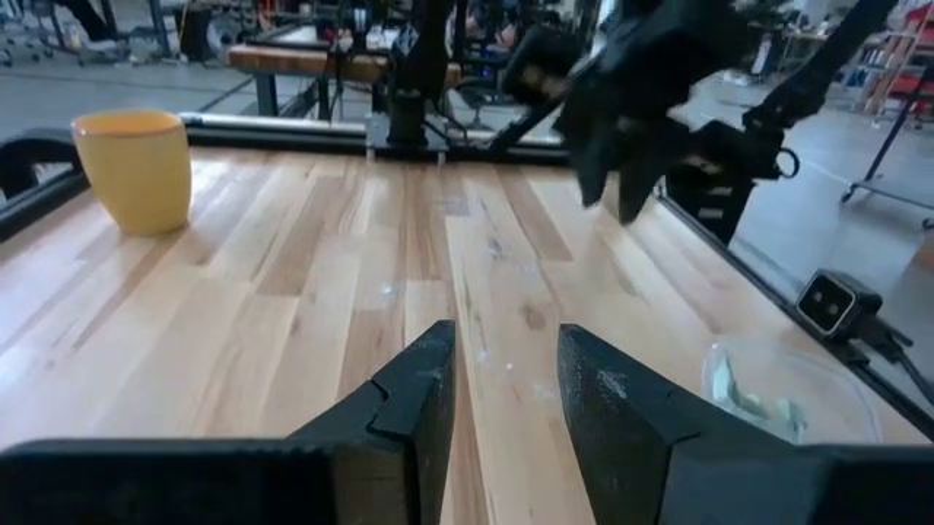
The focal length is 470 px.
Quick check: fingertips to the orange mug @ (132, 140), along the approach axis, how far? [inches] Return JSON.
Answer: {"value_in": 12.8}
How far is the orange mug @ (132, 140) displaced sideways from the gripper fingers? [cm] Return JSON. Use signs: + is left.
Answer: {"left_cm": 30.7}
